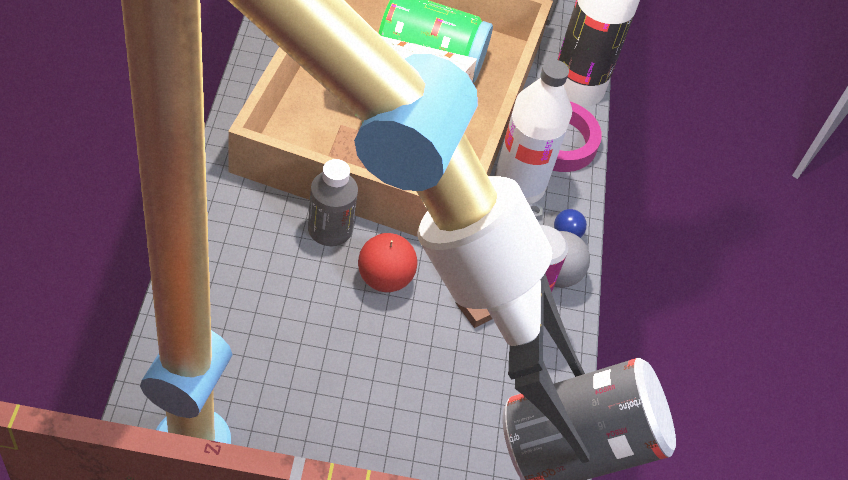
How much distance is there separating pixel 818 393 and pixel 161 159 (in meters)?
1.777

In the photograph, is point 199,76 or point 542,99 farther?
point 542,99

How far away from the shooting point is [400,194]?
129.0cm

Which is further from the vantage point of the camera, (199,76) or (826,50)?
(826,50)

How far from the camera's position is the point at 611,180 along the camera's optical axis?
96.63 inches

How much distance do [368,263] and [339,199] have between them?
7.9 cm

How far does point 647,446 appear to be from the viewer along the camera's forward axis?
30.71 inches

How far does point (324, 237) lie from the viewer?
130.2 centimetres

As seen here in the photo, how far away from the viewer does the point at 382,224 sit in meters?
1.344

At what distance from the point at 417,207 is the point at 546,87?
203mm

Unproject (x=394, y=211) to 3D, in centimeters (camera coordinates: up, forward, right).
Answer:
(3.4, 131.7, -3.5)

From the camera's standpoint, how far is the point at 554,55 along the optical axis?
1.563 metres

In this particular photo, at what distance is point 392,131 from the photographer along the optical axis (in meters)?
0.659

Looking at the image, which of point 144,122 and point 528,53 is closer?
point 144,122

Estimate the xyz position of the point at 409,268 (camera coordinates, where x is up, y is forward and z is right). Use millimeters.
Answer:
(-32, 1252, -16)

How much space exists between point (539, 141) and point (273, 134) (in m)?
0.342

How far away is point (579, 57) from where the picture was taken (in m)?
1.445
